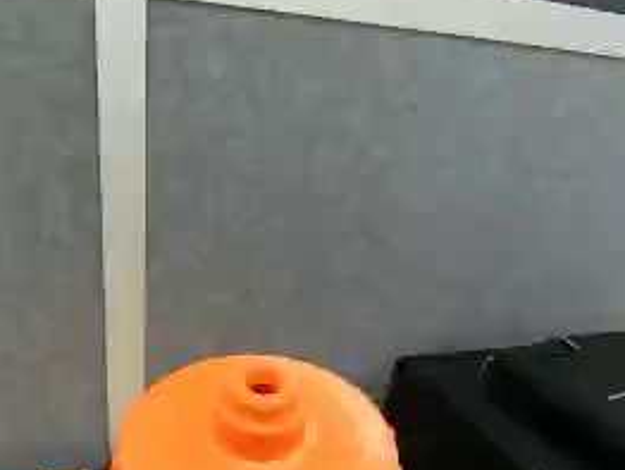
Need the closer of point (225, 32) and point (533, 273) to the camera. point (225, 32)
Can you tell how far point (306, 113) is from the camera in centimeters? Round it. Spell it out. sixty centimetres
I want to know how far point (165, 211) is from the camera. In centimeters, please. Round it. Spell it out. fifty-seven centimetres
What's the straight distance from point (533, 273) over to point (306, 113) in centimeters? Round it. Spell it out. forty-one centimetres
